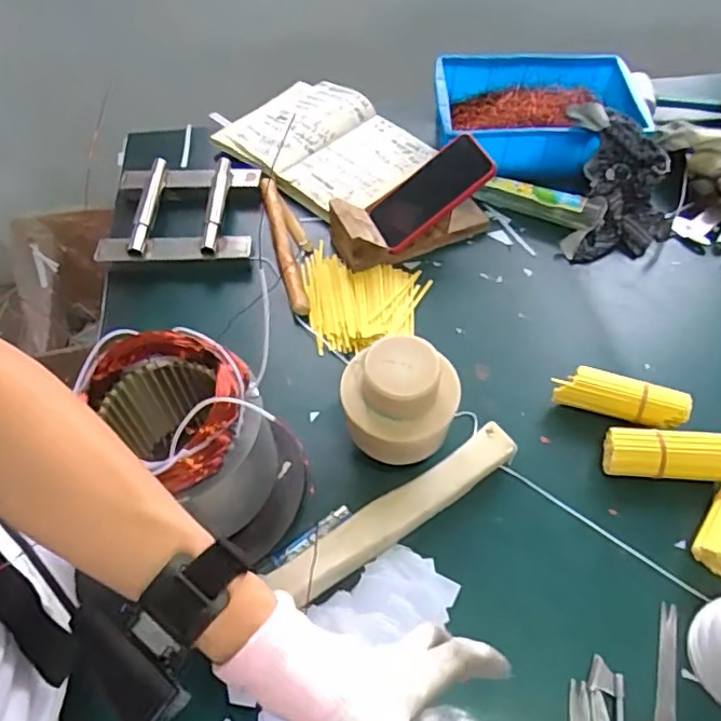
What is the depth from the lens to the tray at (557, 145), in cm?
89.3
